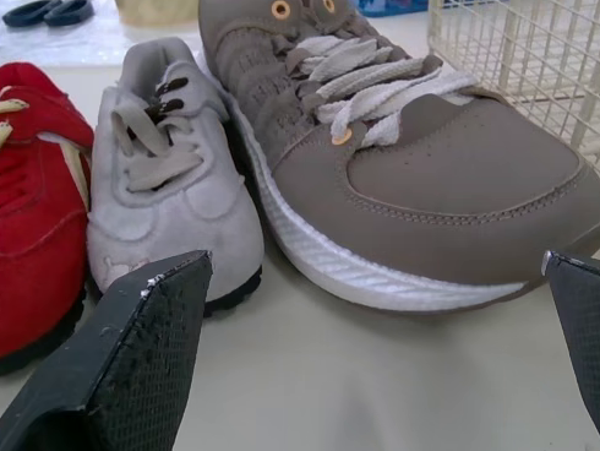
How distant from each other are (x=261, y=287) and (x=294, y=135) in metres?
0.063

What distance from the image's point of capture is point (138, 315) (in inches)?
2.74

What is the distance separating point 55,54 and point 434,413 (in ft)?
1.454

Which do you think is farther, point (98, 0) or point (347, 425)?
point (98, 0)

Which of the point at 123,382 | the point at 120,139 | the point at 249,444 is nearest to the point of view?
the point at 123,382

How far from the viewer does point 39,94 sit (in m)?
0.217

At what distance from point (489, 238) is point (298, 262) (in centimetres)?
7.6

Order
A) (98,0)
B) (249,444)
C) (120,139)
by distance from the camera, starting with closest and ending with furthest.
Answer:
(249,444) < (120,139) < (98,0)

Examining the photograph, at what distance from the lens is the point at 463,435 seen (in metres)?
0.146

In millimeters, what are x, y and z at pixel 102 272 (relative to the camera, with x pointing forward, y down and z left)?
(185, 17, 73)

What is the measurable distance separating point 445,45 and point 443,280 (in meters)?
0.270

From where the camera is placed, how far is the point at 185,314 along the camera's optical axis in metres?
0.085

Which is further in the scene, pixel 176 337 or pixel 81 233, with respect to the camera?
pixel 81 233

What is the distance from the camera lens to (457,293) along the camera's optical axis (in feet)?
0.520

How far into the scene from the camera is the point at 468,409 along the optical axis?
152 millimetres

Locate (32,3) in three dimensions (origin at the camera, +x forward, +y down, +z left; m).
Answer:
(0.557, -0.248, 0.297)

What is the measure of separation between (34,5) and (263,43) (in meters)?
0.454

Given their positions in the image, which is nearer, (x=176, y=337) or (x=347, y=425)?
(x=176, y=337)

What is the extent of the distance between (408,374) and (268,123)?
116 millimetres

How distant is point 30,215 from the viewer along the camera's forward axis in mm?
187

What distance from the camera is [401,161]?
17.0cm

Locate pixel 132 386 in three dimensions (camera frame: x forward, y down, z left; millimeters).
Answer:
(66, 21, 22)

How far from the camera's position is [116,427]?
0.204 feet
